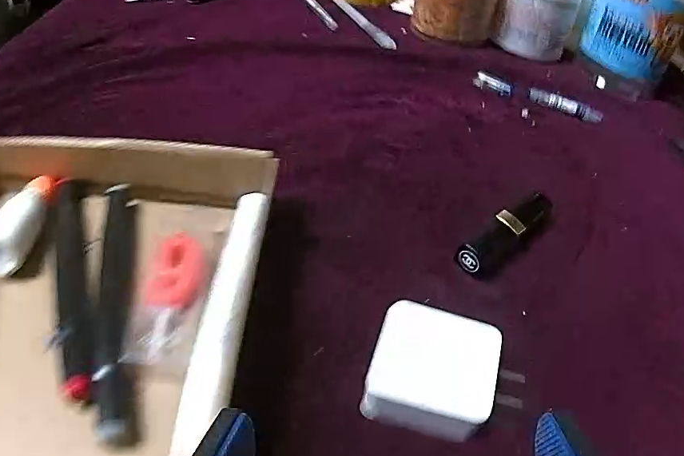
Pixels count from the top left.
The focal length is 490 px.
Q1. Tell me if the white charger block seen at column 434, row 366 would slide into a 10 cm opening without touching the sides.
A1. yes

